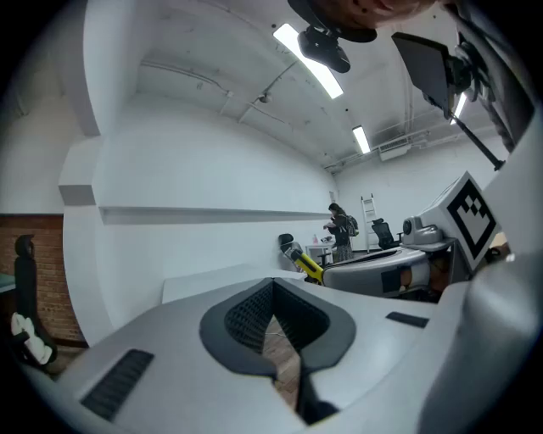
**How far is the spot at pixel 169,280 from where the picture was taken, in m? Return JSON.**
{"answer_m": 0.927}

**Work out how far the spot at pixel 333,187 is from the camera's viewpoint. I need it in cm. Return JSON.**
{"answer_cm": 372.2}

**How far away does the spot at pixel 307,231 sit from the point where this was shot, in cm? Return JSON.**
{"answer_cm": 259.4}

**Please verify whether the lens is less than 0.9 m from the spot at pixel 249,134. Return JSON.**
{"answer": false}

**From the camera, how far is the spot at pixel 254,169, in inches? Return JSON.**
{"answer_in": 71.8}

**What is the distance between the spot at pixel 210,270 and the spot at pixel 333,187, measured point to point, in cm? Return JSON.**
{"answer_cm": 385.4}

